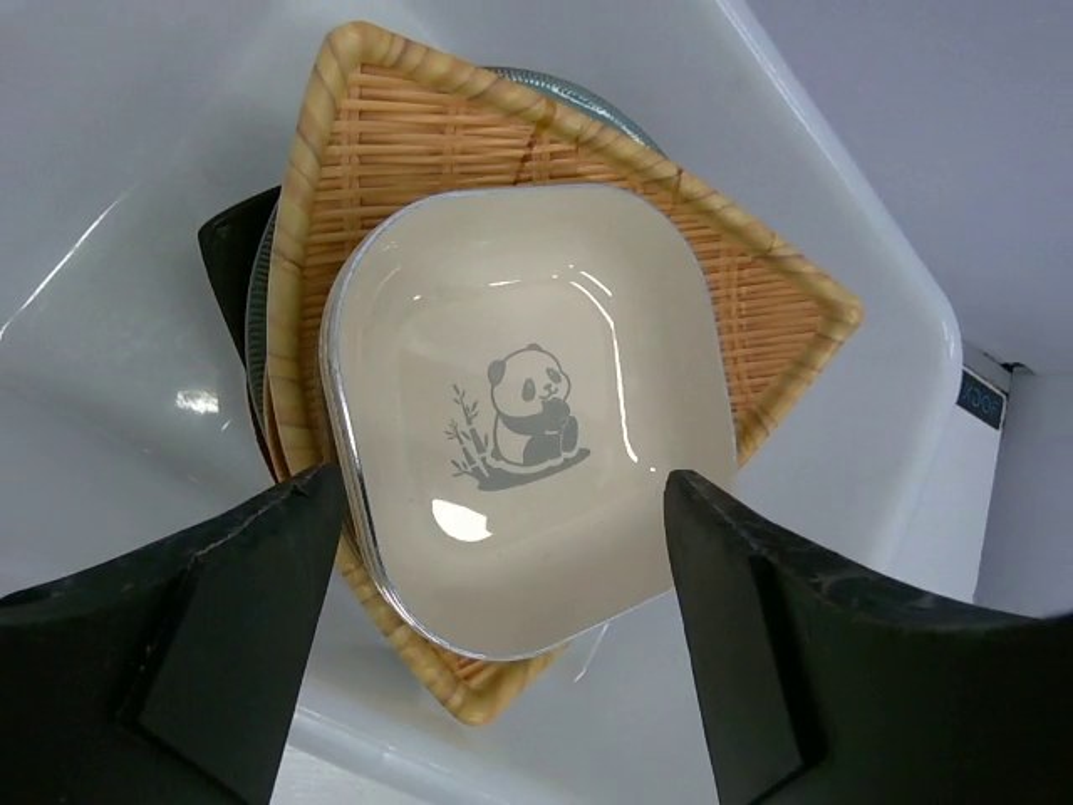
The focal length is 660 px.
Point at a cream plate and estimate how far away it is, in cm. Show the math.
Location: (523, 364)
Edge pixels: (481, 192), (583, 630)
Apparent size = sqrt((583 - 481)^2 + (630 - 192)^2) = 450 px
Actual size: about 14.8 cm
Distance from the camera = focal length * actual size / apparent size = 660 * 14.8 / 450 = 21.7 cm
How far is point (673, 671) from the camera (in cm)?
40.9
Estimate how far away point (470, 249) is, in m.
0.217
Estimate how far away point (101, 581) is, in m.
0.082
